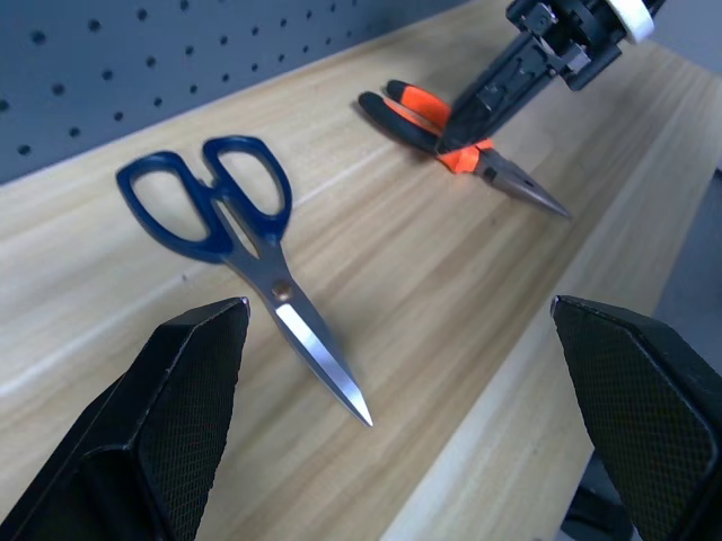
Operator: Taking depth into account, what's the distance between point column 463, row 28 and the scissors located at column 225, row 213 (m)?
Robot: 0.327
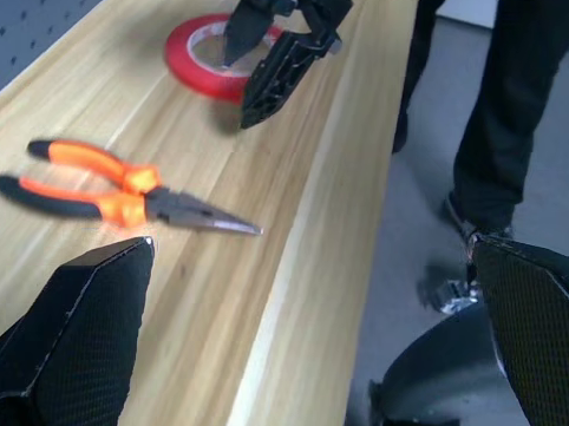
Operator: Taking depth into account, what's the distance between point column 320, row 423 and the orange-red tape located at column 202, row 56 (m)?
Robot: 0.294
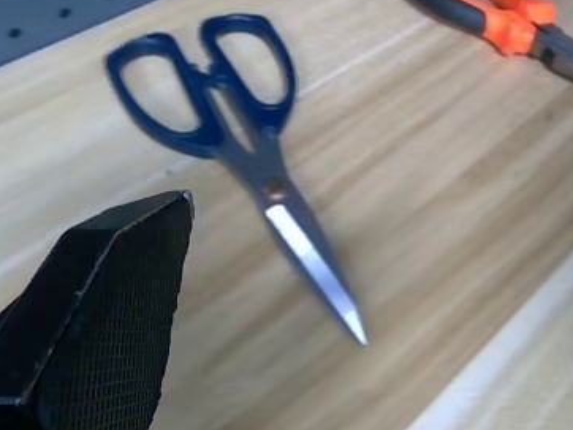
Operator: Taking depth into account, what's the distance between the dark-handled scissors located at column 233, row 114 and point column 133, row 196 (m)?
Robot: 0.058
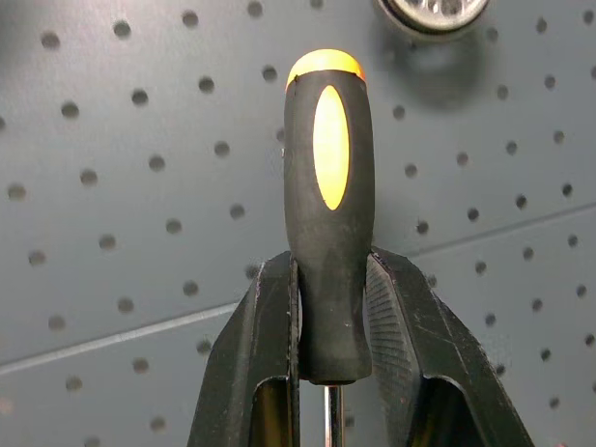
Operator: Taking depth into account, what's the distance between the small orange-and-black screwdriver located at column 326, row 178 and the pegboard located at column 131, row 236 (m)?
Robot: 0.109
